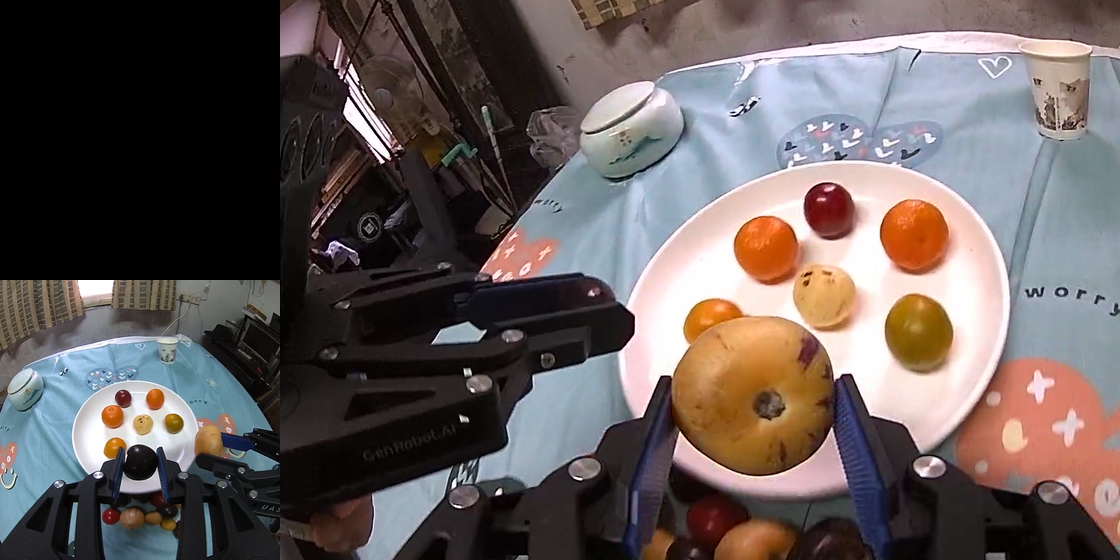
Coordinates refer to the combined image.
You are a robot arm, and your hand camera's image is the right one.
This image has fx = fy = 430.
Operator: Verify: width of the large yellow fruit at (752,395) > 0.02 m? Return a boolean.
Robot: true
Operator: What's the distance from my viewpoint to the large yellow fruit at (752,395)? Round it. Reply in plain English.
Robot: Measured from the camera, the large yellow fruit at (752,395) is 0.10 m away.
